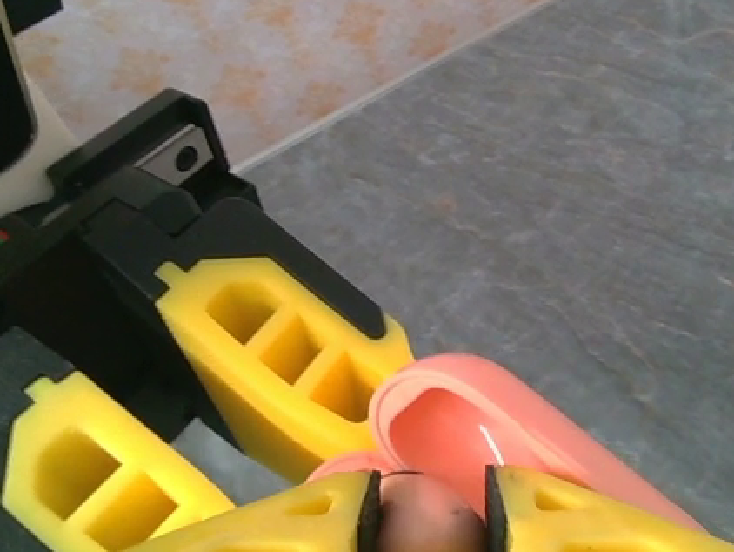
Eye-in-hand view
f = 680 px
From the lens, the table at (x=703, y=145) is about 0.505 m away.
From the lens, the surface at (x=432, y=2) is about 0.723 m away.
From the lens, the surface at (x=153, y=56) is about 0.652 m away.
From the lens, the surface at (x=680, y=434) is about 0.388 m away.
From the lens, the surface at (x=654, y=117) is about 0.537 m away.
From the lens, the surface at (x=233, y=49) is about 0.677 m away.
